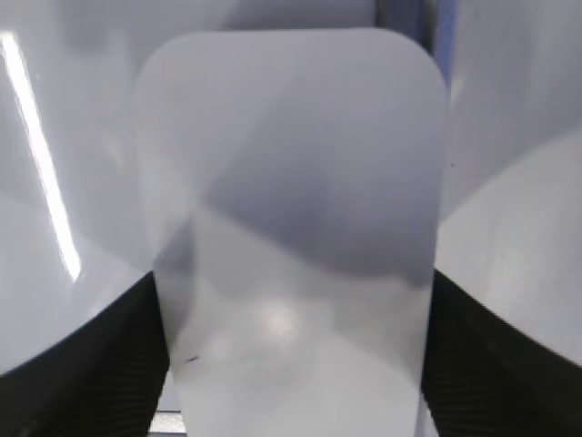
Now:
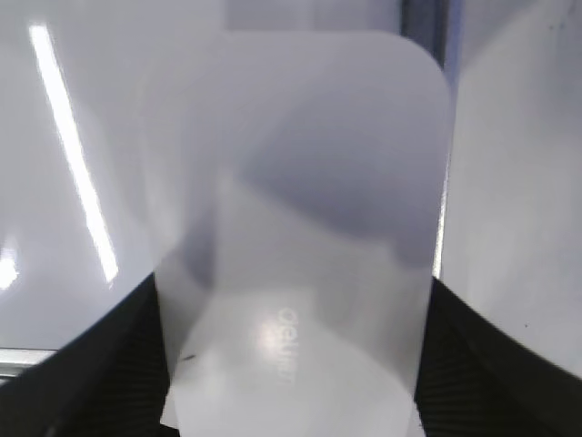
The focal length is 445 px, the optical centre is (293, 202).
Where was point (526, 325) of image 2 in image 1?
hidden
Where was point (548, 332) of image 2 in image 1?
hidden
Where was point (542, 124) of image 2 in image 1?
[563, 101]
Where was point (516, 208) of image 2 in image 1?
[527, 215]
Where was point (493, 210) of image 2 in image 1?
[497, 218]
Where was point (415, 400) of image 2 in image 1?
on the gripper
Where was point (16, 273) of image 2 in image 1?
out of view
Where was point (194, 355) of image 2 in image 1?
moved
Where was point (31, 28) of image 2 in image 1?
out of view
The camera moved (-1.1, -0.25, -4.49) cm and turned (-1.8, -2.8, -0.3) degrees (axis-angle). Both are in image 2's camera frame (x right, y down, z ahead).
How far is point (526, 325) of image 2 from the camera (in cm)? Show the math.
In image 1: hidden, so can't triangulate
Depth ≈ 20.2 cm
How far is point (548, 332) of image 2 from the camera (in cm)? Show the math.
In image 1: hidden, so can't triangulate
Depth ≈ 20.3 cm
